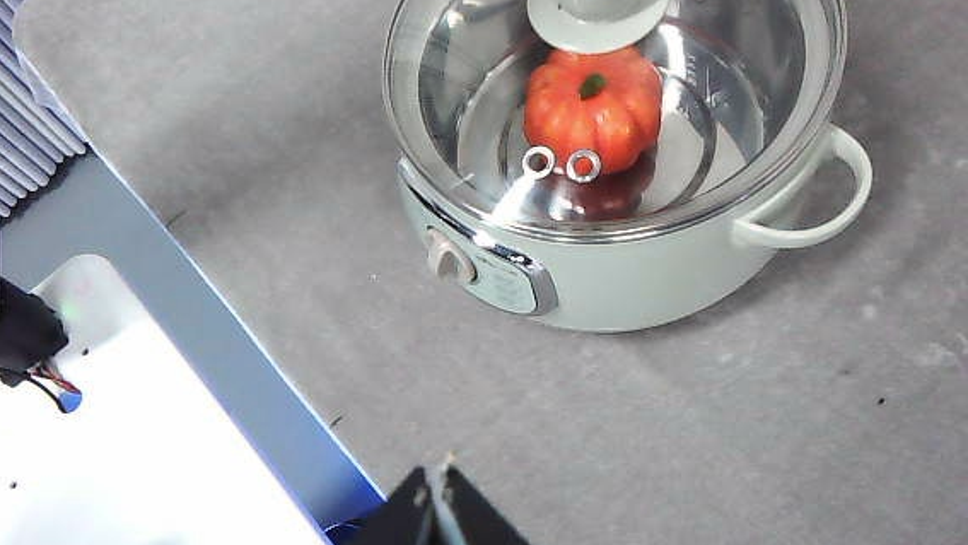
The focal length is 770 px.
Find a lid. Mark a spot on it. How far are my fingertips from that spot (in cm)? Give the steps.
Where the fingertips would meet: at (434, 486), depth ~ 13.4 cm
Lid: at (594, 84), depth ~ 43.5 cm
Forward = object depth - fingertip depth = 43.5 - 13.4 = 30.1 cm
Right of the fingertips ~ 9.0 cm
Down from the fingertips ~ -16.9 cm
Distance = sqrt(forward**2 + right**2 + down**2) = sqrt(30.1**2 + 9.0**2 + (-16.9)**2) = 35.7 cm
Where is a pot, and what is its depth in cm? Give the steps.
Position in the image: (583, 246)
Opposite edges: (395, 130), (842, 130)
Size in pixels = 842 - 395 = 447 px
Physical size ~ 22.8 cm
Depth = focal length * physical size / size in pixels = 770 * 22.8 / 447 = 39.3 cm
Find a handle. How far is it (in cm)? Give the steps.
Position in the image: (840, 147)
Opposite edges: (770, 247), (865, 148)
Size in pixels = sqrt((865 - 770)**2 + (247 - 148)**2) = 137 px
Physical size ~ 6.7 cm
Depth = focal length * physical size / size in pixels = 770 * 6.7 / 137 = 37.7 cm
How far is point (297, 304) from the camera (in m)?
0.55
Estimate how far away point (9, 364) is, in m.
0.54
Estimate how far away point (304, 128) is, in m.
0.60
